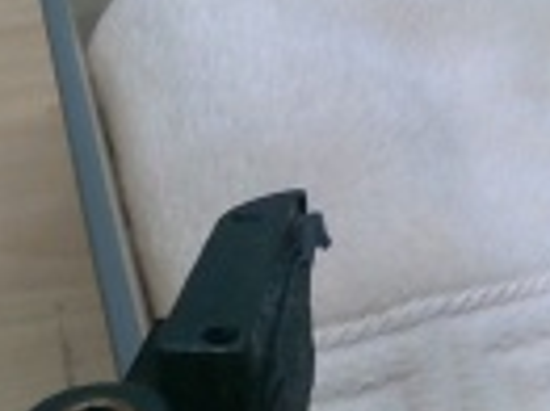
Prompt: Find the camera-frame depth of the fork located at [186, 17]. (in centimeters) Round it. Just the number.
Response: No fork visible.

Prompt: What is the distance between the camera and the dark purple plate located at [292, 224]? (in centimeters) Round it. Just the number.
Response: Dark purple plate not found.

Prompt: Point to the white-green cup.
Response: White-green cup not found.

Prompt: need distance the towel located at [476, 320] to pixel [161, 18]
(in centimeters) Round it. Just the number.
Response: 11

